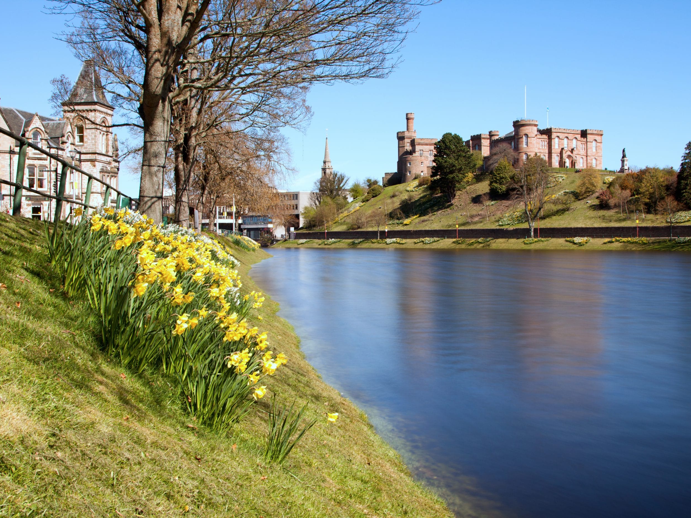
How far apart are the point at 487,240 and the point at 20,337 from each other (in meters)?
68.5

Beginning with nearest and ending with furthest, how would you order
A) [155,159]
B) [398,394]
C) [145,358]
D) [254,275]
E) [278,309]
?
[145,358], [398,394], [155,159], [278,309], [254,275]

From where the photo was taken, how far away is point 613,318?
17.0 m

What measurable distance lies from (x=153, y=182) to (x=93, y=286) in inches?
315

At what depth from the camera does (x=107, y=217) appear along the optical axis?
8881mm

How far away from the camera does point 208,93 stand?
2190cm

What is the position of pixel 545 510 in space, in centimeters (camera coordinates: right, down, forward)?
(200, 252, 602)

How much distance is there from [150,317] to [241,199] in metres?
39.6

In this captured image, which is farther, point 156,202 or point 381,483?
point 156,202

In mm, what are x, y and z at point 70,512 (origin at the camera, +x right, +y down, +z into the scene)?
(-1303, 1203, 2916)

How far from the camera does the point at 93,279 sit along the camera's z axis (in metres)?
5.80

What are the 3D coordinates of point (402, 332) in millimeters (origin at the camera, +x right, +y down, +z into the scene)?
(1425, 1834, 15158)

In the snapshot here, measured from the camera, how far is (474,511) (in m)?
5.98

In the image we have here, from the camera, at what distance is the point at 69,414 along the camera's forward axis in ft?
12.4

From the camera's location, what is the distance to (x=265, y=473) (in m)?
4.58

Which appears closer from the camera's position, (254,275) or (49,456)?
(49,456)

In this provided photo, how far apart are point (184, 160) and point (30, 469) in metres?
21.3

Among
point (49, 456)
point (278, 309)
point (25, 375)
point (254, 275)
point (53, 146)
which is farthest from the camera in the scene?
point (53, 146)

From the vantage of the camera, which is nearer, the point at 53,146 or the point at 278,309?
the point at 278,309

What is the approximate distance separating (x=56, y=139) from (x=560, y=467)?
5581cm

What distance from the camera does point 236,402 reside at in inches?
197

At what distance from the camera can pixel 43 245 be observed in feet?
26.2

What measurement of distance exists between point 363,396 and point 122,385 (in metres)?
5.26
